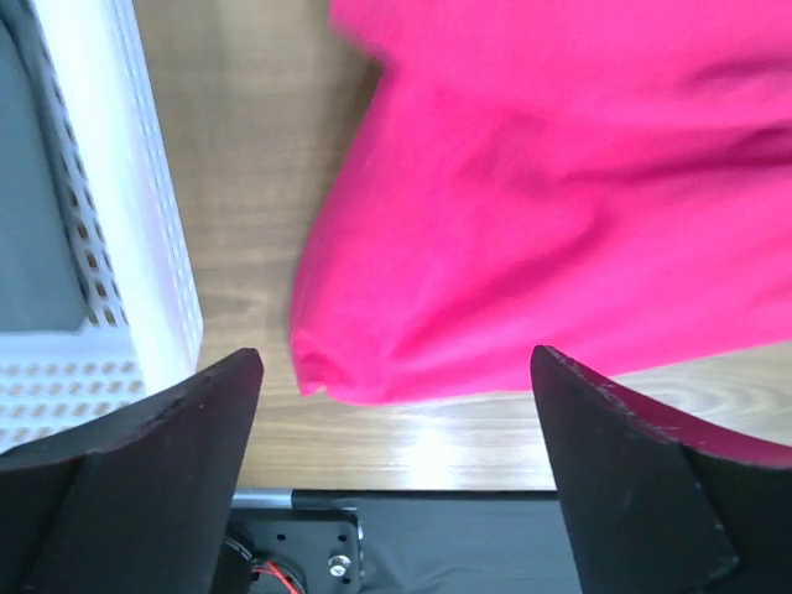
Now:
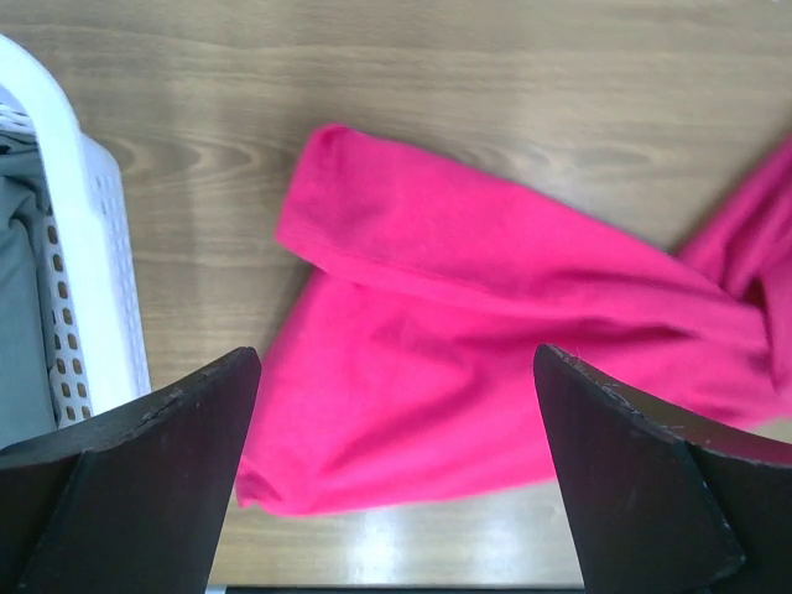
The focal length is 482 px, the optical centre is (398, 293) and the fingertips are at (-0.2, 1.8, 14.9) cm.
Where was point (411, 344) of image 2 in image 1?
[510, 180]
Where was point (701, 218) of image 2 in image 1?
out of view
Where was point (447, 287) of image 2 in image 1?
[560, 91]
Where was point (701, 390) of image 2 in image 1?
out of view
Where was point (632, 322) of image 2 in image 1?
out of view
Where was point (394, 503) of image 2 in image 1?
[484, 389]
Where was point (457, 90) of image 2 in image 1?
out of view
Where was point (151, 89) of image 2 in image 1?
out of view
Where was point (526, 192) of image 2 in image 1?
out of view
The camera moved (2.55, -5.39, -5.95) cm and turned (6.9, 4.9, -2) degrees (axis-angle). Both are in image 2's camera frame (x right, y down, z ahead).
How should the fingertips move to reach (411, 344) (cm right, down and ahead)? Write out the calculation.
In image 1: (510, 180)
Lens distortion: small
Without the rotation = (510, 180) rotated by (-6.9, -4.9, 2) degrees = (468, 244)
Shift in y = 244 - 344 = -100 px
Pixels from centre = 244 - 293 = -49 px
Depth = (focal length * move down - pixels from centre * move ahead) / shift = (482 * (-5.39) - (-49) * (-5.95)) / (-100) = (-2597.98 - 291.55) / (-100) = -2889.53 / (-100) = 28.9 cm
Right of the camera = (x - centre x) * depth / focal length = (411 - 398) * 28.9 / 482 = 0.8 cm
Down from the camera = (y - centre y) * depth / focal length = (344 - 293) * 28.9 / 482 = 3.1 cm
From the fingertips = (right, down, depth) - fingertips = (0.8, 3.1, 28.9) - (-0.2, 1.8, 14.9) = (1.0, 1.3, 14.0) cm
Between the fingers? no
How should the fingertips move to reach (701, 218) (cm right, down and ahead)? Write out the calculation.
In image 1: out of view, so can't triangulate
Depth ~ 28.2 cm
Right of the camera ~ 17.9 cm
Down from the camera ~ -4.4 cm
From the fingertips = (right, down, depth) - fingertips = (17.9, -4.4, 28.2) - (-0.2, 1.8, 14.9) = (18.1, -6.2, 13.3) cm
Between the fingers? no
